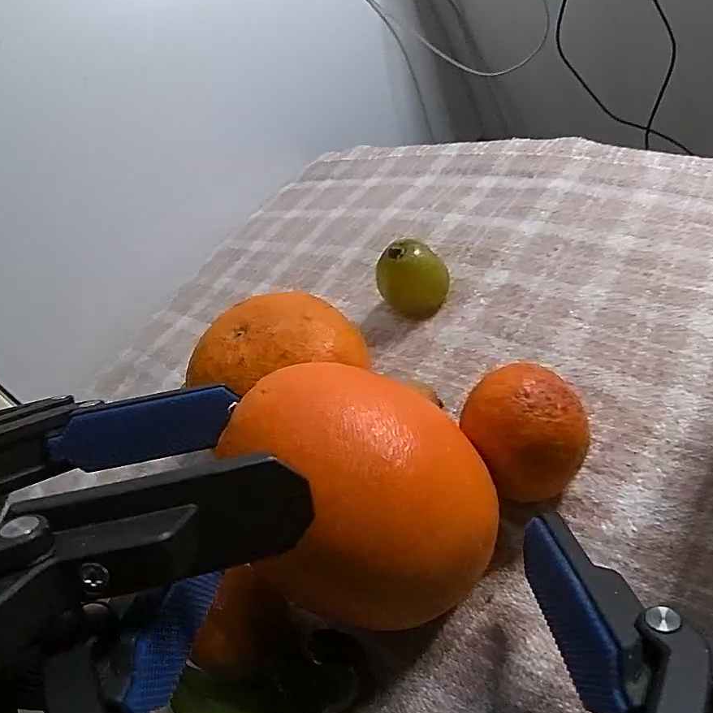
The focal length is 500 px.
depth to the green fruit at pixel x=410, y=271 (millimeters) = 213
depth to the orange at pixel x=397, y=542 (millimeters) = 100
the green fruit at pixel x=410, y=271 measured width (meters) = 0.035
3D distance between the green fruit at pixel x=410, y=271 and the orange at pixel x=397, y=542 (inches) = 5.5
